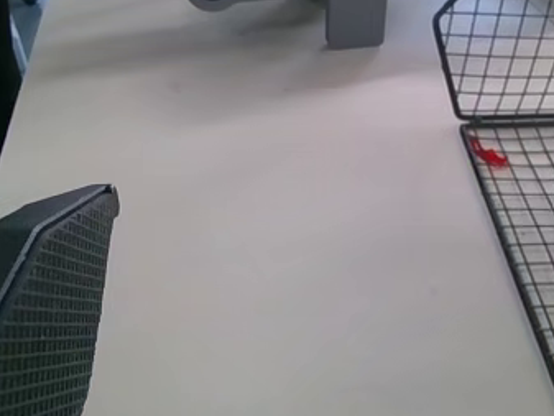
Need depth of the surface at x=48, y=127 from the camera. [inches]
15.8 inches.

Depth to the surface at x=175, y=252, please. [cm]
Somewhere near 31.8 centimeters.

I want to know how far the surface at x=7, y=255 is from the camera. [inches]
Approximately 2.8 inches.

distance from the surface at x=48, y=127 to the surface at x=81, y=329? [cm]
About 34.6 centimeters, straight-line.

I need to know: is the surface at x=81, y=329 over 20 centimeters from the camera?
nope

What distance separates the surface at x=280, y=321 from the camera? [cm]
Estimated at 28.5 centimeters.

